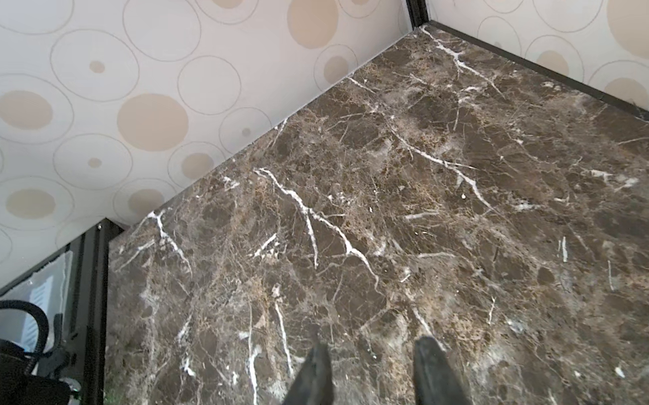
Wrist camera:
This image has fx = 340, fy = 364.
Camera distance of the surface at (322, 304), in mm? Roughly 404 mm.
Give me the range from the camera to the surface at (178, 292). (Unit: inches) The camera is 20.2 in from the surface at (178, 292).
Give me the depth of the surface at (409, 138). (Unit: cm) The surface at (409, 138) sits about 48.1 cm away.
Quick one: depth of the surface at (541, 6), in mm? Roughly 415 mm.
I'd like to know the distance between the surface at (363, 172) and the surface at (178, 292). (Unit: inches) Around 11.8 in, point to point.
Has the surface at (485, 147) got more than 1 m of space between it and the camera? No.
